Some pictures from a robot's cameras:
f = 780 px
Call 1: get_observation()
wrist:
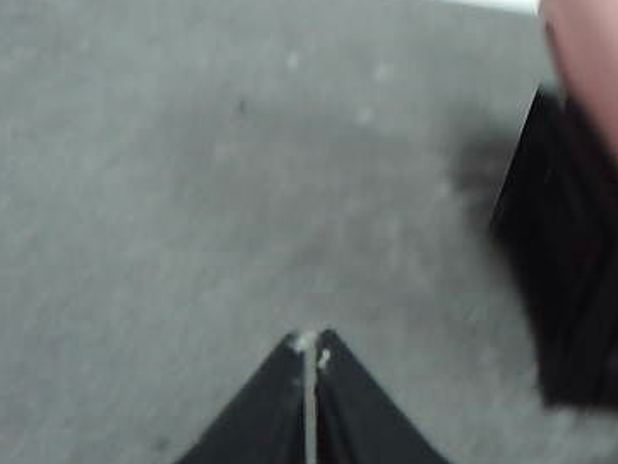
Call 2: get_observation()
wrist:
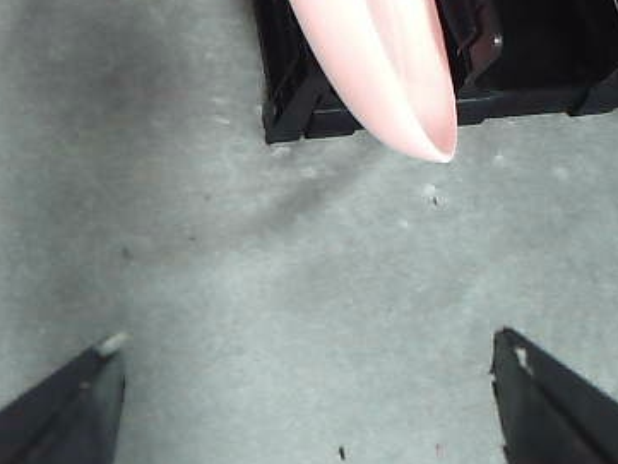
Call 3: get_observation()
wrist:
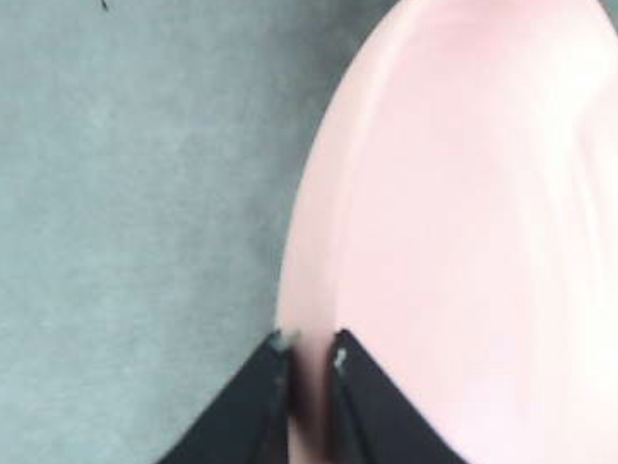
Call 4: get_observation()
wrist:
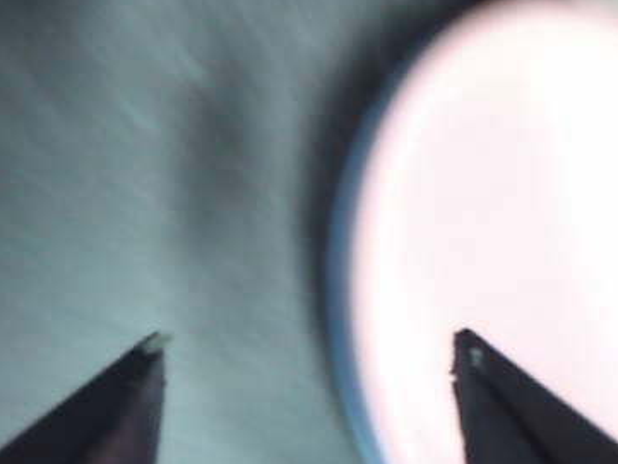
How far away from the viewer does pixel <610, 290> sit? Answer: 297 millimeters
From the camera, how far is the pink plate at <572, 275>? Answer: 288 millimeters
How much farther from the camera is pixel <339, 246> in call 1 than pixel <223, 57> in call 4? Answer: 139 millimeters
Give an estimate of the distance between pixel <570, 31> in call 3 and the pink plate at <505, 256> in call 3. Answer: 69 millimeters
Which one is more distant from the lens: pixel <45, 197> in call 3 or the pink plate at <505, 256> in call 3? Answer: pixel <45, 197> in call 3
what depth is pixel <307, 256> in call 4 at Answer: 243 millimeters
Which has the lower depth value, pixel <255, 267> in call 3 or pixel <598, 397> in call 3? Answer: pixel <598, 397> in call 3
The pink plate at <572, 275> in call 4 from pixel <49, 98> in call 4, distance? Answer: 192 millimeters
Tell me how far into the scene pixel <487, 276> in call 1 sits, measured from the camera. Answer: 371 millimeters
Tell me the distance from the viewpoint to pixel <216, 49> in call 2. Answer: 364 millimeters
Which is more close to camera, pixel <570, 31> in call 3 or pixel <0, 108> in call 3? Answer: pixel <570, 31> in call 3
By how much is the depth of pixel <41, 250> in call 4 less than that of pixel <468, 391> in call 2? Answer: 151 millimeters
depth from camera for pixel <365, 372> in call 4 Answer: 228 millimeters
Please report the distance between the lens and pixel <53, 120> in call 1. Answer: 421 millimeters
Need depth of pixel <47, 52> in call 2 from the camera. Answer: 344 millimeters
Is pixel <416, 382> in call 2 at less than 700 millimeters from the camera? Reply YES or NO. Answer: YES
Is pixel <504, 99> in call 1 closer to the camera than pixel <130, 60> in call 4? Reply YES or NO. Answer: NO
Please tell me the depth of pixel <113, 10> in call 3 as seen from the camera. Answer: 374 millimeters
